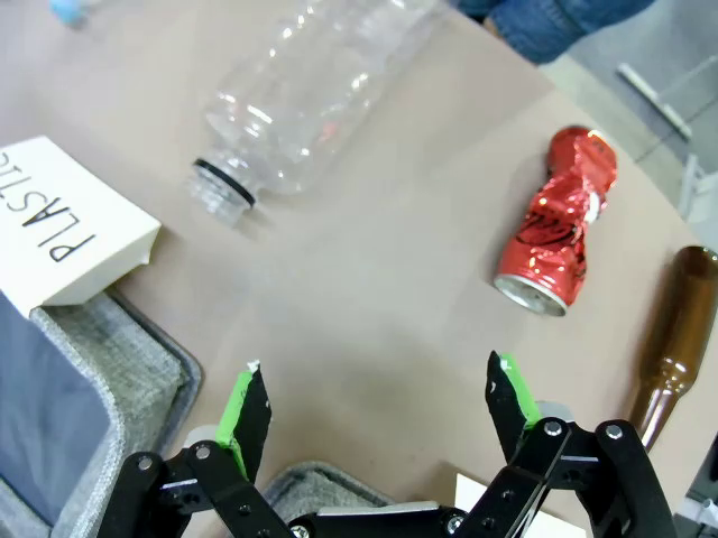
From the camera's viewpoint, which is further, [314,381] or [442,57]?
[442,57]

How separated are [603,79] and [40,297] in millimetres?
1764

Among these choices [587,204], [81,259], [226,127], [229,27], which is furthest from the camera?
[229,27]

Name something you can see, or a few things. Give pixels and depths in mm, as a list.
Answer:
- crumpled red metal can [559, 224]: 229 mm
- beige table [370, 259]: 257 mm

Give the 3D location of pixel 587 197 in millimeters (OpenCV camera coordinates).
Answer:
(144, -50, 228)

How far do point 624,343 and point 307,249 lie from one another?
0.253 metres

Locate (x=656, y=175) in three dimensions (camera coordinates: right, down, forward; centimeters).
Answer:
(117.4, -39.9, 127.6)

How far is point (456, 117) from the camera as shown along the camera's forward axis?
0.900ft

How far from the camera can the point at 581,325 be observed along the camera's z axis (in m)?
0.271

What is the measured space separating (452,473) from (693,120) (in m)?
1.800

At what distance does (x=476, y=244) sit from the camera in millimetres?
266

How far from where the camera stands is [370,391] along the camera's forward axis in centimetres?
24.9

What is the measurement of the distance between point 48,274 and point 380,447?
213 millimetres

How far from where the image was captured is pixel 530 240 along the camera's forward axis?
23.3 cm

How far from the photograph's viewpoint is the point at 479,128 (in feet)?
0.905

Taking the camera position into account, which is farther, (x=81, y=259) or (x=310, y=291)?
(x=310, y=291)

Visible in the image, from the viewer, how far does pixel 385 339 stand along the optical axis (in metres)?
0.253

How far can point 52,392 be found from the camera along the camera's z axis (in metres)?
0.216
